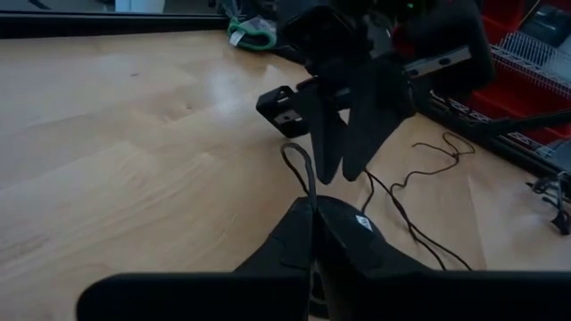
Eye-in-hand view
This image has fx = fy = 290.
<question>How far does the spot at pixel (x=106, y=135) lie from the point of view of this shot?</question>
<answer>roughly 8.3 in</answer>
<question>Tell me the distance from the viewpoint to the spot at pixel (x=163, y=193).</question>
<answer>roughly 7.4 in</answer>
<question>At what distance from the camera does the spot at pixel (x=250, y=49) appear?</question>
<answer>roughly 18.8 in</answer>
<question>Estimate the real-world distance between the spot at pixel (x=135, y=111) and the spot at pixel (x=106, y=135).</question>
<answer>roughly 1.7 in</answer>
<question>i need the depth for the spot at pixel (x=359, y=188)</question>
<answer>roughly 10.9 in</answer>
